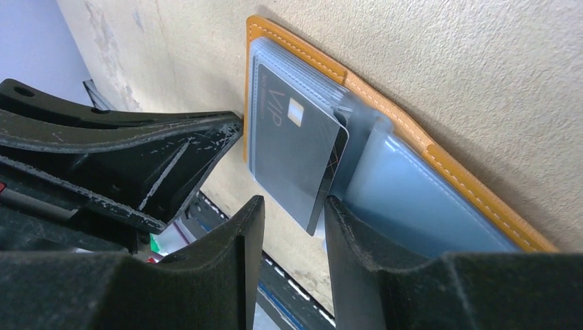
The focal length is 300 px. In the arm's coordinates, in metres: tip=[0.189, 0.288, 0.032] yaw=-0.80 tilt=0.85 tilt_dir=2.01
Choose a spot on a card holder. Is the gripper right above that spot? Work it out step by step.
Card holder: at (513, 234)
Where the gripper would land: (303, 194)
Offset right in the image: about 0.083 m
Offset up in the image: about 0.032 m (measured parallel to the ground, though from here the point appears below the landing spot)
Image right, in the arm's axes = (cos(yaw), sin(yaw)) = (cos(-0.80), sin(-0.80)) = (0.697, -0.717)
Image up, in the arm's axes = (-sin(yaw), cos(yaw)) = (0.717, 0.697)
Move = offset right * image right + offset up * image up = 0.083 * (0.697, -0.717) + 0.032 * (0.717, 0.697) = (0.081, -0.037) m
New position = tip + move = (0.189, 0.288) + (0.081, -0.037) = (0.270, 0.251) m
Distance to move = sqrt(0.081^2 + (-0.037)^2) = 0.089 m
Lined up (within 0.02 m)? 0.089 >= 0.02, so no
